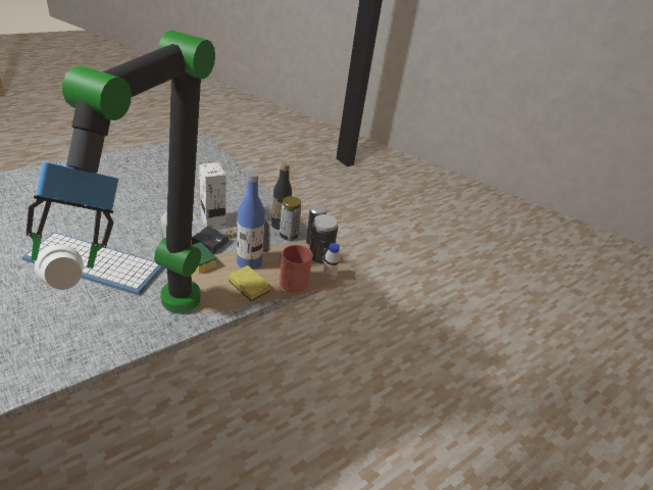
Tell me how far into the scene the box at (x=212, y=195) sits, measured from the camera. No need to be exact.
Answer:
5 feet.
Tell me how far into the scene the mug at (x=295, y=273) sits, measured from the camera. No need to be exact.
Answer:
5 feet.
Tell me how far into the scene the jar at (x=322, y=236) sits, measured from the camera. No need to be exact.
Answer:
5 feet.
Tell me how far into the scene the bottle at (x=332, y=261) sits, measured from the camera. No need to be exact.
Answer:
5 feet.
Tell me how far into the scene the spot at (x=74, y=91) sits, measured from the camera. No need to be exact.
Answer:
3 feet.
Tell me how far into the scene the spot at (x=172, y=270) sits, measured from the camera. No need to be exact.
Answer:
4 feet.
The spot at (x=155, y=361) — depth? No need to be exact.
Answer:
6 feet.
